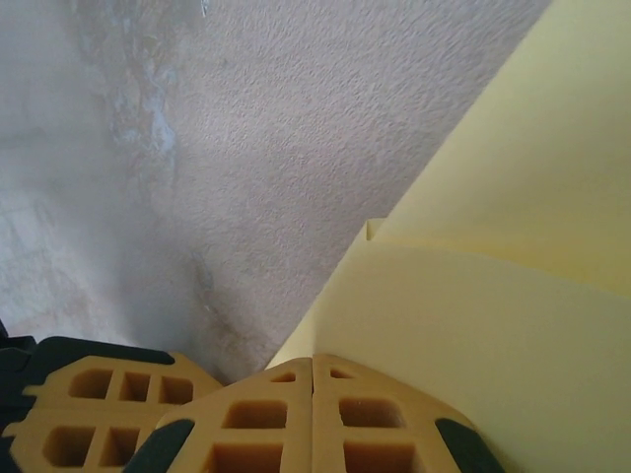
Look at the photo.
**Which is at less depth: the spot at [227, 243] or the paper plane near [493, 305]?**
the paper plane near [493, 305]

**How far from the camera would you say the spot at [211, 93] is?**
approx. 9.7 cm

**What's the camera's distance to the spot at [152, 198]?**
approx. 13.2 cm

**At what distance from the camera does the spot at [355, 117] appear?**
approx. 7.3 cm

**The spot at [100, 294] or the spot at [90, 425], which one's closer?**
the spot at [90, 425]

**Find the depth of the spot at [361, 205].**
approx. 7.7 cm

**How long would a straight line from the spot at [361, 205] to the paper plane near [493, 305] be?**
approx. 3.1 cm

